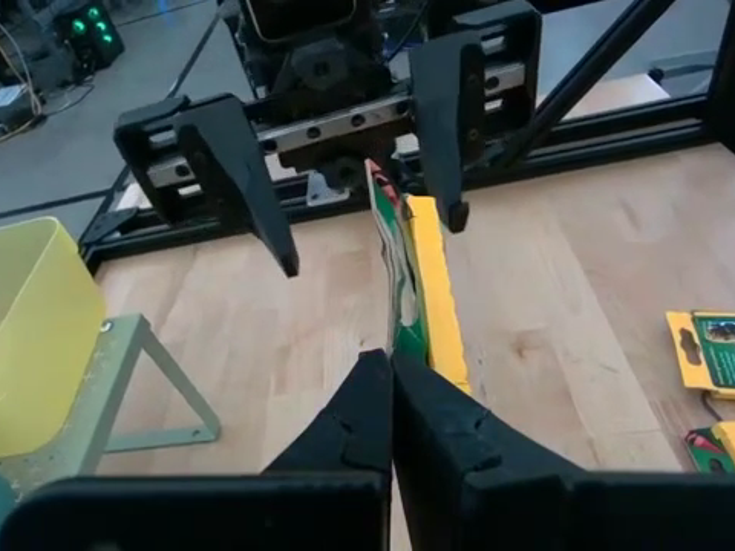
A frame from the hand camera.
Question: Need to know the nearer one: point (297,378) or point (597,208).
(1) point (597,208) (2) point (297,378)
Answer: (2) point (297,378)

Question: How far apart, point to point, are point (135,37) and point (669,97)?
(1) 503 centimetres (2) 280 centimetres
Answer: (1) 503 centimetres

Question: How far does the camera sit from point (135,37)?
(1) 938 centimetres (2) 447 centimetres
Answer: (2) 447 centimetres

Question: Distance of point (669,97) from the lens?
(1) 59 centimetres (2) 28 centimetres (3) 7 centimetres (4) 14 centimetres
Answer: (1) 59 centimetres

